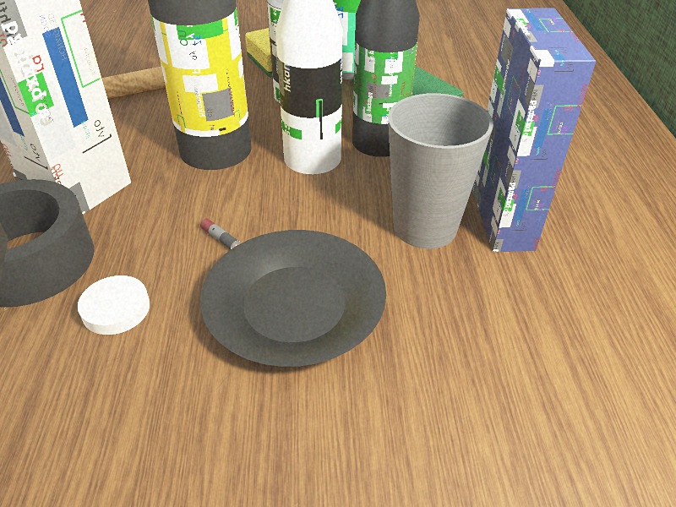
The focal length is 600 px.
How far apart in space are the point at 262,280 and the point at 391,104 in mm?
226

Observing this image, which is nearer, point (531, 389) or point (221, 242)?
point (531, 389)

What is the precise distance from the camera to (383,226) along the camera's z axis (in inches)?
21.84

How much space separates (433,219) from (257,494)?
257 mm

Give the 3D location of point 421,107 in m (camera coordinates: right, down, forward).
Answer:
(0.070, -0.123, 0.509)

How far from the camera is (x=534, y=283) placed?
1.652 feet

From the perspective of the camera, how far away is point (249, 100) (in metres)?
0.72

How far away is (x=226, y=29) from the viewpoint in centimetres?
53.3

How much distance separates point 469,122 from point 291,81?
0.540ft

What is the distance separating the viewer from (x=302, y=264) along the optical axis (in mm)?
511

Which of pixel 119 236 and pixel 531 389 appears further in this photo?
pixel 119 236

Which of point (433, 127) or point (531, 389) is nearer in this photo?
point (531, 389)

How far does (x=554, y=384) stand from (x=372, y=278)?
0.16 metres

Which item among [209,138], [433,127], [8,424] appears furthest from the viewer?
[209,138]

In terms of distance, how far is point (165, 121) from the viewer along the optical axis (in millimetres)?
686

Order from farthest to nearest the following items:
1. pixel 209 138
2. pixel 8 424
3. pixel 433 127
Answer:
1. pixel 209 138
2. pixel 433 127
3. pixel 8 424

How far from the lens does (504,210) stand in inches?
19.60

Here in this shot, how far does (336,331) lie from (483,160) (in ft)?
0.72

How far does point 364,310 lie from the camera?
0.46 m

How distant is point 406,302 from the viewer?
48.7 cm

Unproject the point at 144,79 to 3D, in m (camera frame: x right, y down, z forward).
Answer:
(-0.229, -0.207, 0.716)

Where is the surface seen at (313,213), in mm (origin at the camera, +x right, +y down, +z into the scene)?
(-23, -38, 568)

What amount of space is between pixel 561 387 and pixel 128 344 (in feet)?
1.05
